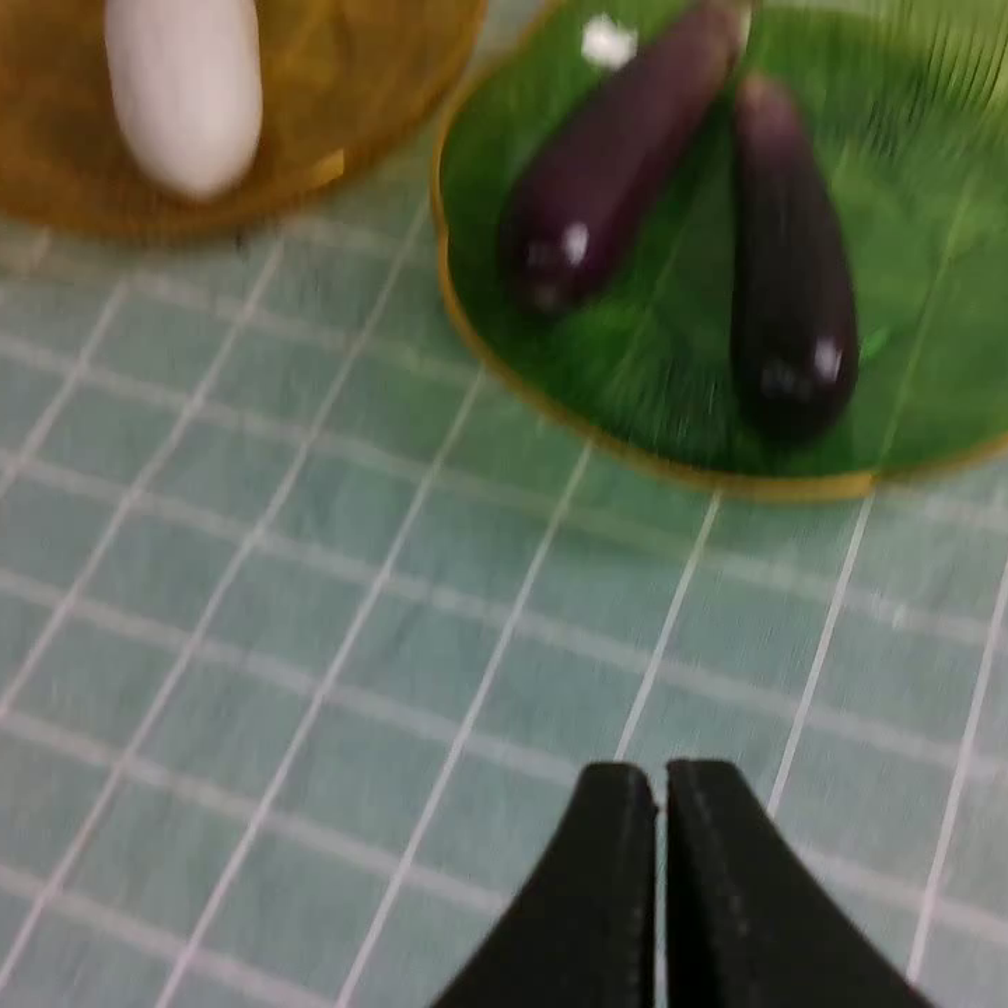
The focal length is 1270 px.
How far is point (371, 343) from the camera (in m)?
0.46
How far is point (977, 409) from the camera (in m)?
0.42
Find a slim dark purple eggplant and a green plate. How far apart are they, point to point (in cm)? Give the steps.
Slim dark purple eggplant: pixel (592, 179), depth ~ 42.8 cm
Green plate: pixel (984, 137), depth ~ 47.2 cm
Difference across the image ~ 14.7 cm
Depth difference = 47.2 - 42.8 = 4.4 cm
Total distance = sqrt(difference across the image**2 + depth difference**2) = sqrt(14.7**2 + 4.4**2) = 15.3 cm
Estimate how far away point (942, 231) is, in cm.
46.1
